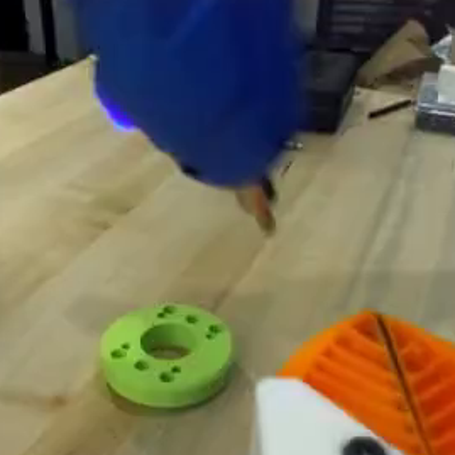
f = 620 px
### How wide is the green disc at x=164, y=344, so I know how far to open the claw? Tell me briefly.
Roughly 8.3 centimetres.

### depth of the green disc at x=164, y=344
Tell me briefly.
Roughly 42.6 centimetres from the viewpoint.

